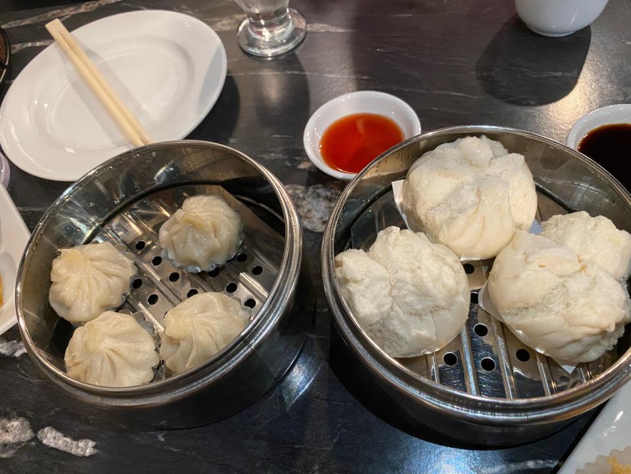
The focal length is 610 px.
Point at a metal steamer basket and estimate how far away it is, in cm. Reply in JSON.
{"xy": [163, 286], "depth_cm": 40.6}
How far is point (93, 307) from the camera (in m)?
0.39
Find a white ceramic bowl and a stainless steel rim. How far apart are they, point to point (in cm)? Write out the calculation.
White ceramic bowl: pixel (352, 108), depth ≈ 45.6 cm
Stainless steel rim: pixel (217, 361), depth ≈ 31.8 cm
Offset in the image plane ≈ 17.8 cm
Depth offset = 45.6 - 31.8 = 13.8 cm
Total distance = sqrt(offset in the image plane^2 + depth offset^2) = sqrt(17.8^2 + 13.8^2) = 22.5 cm
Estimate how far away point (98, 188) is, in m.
0.41
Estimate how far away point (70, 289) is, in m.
0.39
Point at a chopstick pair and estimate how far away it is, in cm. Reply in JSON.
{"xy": [98, 84], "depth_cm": 48.6}
